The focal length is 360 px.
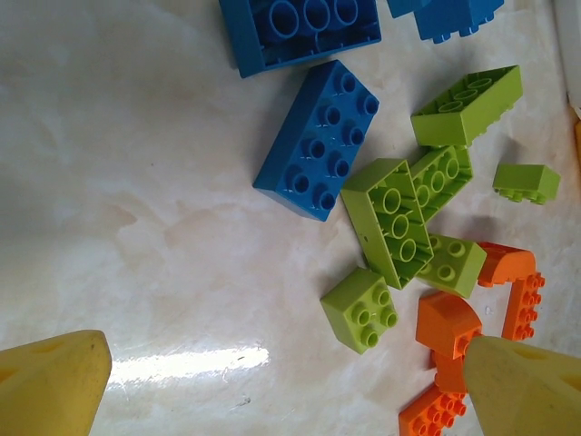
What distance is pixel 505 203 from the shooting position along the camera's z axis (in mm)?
289

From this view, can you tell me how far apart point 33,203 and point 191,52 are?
78 mm

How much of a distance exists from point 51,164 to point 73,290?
0.045 metres

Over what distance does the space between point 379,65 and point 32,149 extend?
164 mm

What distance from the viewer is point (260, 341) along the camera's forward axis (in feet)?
0.578

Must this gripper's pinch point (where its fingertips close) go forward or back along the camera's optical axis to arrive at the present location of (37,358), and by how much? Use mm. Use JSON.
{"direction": "back", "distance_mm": 20}

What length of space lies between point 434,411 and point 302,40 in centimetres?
26.1

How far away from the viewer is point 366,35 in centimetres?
15.7

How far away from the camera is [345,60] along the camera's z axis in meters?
0.177

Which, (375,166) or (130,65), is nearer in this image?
(130,65)

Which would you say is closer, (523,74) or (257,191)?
(257,191)

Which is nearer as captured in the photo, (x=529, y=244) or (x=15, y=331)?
(x=15, y=331)

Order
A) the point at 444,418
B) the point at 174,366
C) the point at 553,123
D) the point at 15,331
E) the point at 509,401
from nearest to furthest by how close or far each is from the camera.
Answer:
the point at 509,401, the point at 15,331, the point at 174,366, the point at 444,418, the point at 553,123

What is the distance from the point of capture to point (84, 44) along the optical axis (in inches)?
4.63

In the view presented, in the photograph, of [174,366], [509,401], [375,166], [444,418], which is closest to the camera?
[509,401]

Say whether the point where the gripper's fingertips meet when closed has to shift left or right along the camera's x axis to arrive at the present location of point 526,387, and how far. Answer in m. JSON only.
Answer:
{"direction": "right", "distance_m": 0.048}

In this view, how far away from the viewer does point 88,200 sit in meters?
0.125

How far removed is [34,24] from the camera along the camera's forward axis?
0.110m

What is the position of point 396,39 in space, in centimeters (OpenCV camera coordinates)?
(6.1, -9.9, 19.4)

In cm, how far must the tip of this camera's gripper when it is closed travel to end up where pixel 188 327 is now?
7.4

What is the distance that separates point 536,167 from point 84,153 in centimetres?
28.0

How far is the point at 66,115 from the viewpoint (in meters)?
0.118

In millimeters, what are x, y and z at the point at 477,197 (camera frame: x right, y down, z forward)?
(143, -17, 264)

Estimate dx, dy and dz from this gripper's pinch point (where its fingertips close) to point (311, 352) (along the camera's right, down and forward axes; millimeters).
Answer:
(14, 38, 103)

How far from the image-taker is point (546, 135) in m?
0.310

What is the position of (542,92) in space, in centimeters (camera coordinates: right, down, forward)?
(21.4, -10.7, 29.3)

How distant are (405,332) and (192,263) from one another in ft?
0.531
